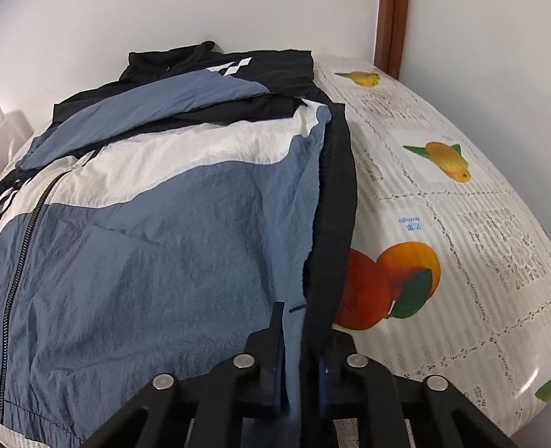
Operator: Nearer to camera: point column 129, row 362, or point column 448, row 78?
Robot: Point column 129, row 362.
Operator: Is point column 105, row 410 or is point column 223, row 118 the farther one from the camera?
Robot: Point column 223, row 118.
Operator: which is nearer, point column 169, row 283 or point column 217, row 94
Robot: Point column 169, row 283.
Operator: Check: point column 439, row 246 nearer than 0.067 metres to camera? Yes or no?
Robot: No.
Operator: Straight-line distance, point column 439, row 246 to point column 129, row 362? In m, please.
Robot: 0.201 metres.
